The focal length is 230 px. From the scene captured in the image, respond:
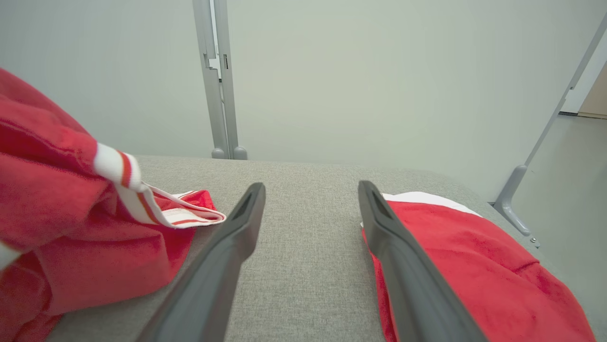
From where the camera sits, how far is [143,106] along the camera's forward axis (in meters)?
0.662

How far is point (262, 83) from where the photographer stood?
64.7 cm

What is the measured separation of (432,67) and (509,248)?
1.859 feet

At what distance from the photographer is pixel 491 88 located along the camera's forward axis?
649mm

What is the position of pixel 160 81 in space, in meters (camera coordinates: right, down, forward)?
(-0.389, -0.241, 0.631)

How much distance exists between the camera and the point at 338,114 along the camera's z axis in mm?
688

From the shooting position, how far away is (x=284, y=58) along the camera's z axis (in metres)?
0.615

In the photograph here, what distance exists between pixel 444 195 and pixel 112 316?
416 millimetres

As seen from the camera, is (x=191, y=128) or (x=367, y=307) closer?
(x=367, y=307)

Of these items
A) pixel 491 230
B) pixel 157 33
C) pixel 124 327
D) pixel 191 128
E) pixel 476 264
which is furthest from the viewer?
pixel 191 128

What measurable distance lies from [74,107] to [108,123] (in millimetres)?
101

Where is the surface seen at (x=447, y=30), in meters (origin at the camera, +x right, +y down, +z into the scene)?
(0.369, -0.355, 0.581)

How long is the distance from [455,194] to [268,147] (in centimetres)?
52.7

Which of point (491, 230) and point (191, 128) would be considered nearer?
point (491, 230)

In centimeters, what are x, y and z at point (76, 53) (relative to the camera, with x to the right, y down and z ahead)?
(-59.8, -30.9, 58.9)

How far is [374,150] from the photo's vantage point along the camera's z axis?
74.8 centimetres

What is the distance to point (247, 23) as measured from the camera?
57.5 cm

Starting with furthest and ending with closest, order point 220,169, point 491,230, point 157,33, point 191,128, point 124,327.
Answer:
point 191,128 > point 157,33 > point 220,169 > point 491,230 > point 124,327

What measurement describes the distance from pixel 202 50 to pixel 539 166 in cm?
118.9

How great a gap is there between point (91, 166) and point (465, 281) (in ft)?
0.802

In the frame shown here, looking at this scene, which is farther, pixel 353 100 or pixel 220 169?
pixel 353 100

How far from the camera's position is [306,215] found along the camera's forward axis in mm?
286

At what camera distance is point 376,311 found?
193mm
